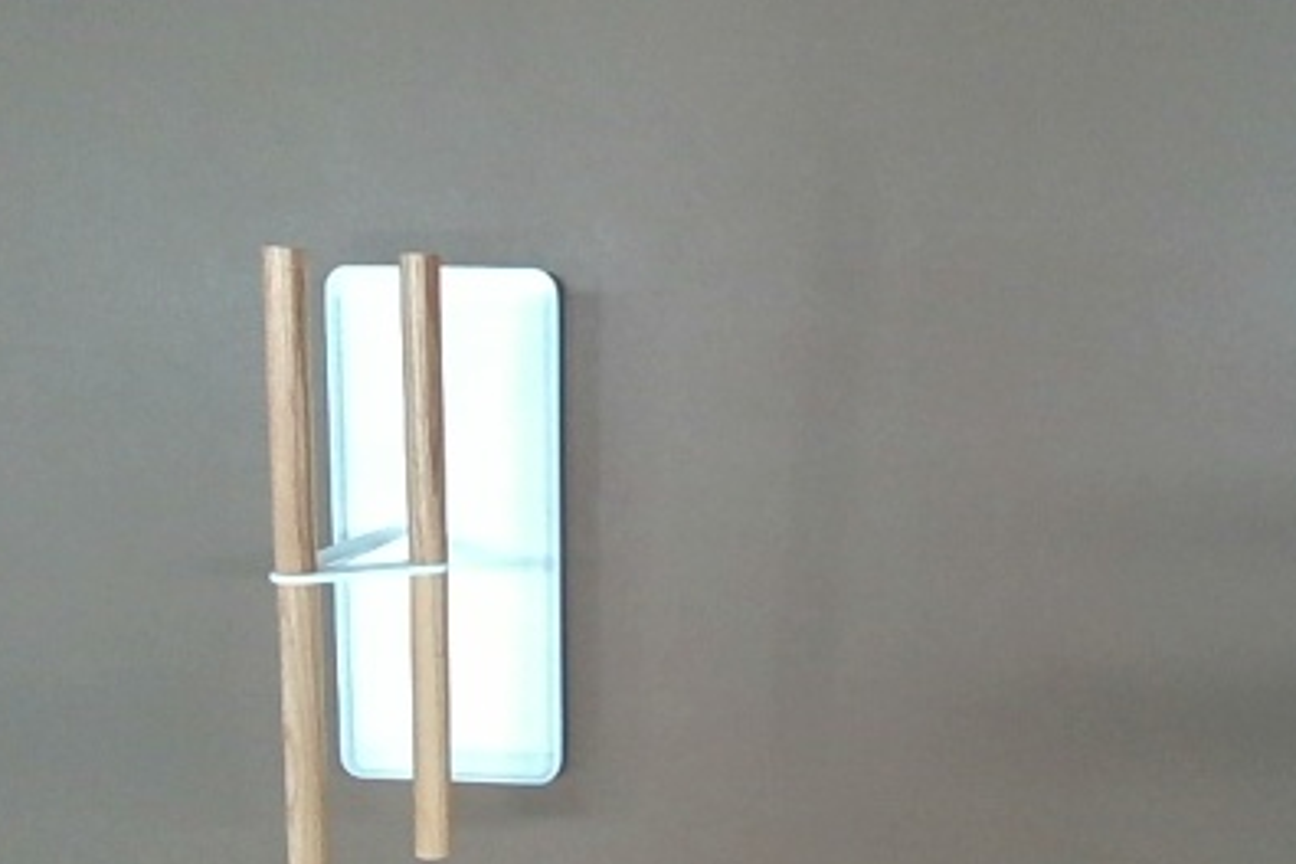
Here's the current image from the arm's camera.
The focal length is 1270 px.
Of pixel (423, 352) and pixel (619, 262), pixel (619, 262) is lower.
